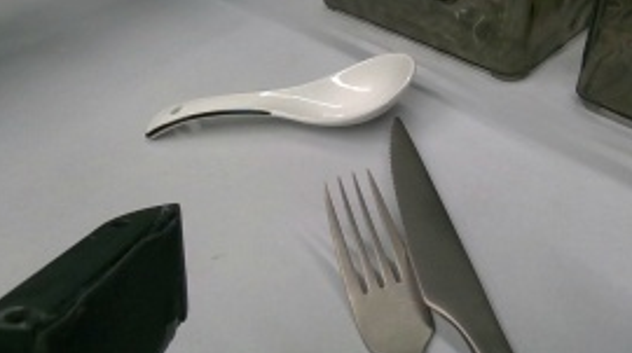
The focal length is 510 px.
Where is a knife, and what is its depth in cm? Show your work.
Location: (455, 293)
Edges: (439, 311), (483, 290)
Span in the image = √((483 − 439)² + (311 − 290)²) = 49 px
True span ≈ 1.6 cm
Distance = focal length × true span / span in the image = 510 × 1.6 / 49 = 16.7 cm
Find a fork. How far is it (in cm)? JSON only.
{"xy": [392, 314], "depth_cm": 16.1}
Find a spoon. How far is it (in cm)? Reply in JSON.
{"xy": [338, 101], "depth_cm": 22.9}
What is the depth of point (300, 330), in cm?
16.3
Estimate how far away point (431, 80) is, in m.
0.249
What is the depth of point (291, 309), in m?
0.169
